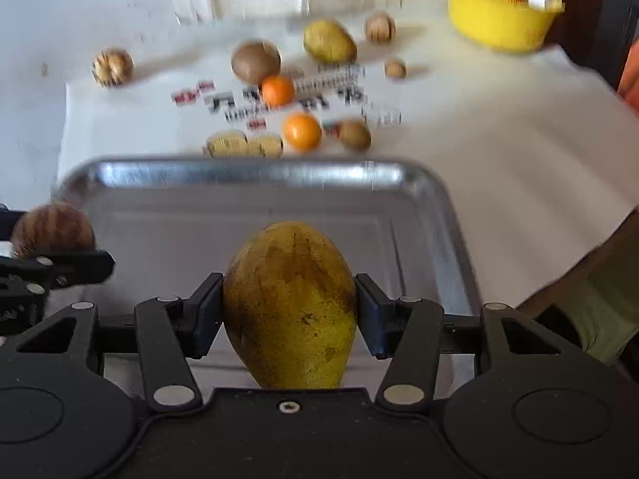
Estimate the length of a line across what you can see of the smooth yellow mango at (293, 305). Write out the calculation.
True size ≈ 4.2 cm
Edge pixels: (223, 305), (356, 305)
Apparent size = 356 - 223 = 133 px
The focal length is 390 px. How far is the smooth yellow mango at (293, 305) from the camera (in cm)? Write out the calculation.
Depth = focal length · true size / apparent size = 390 · 4.2 / 133 = 12.3 cm
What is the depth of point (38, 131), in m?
0.51
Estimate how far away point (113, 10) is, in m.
0.45
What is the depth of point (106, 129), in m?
0.39
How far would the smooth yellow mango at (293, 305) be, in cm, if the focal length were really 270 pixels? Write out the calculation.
Depth = focal length · true size / apparent size = 270 · 4.2 / 133 = 8.5 cm
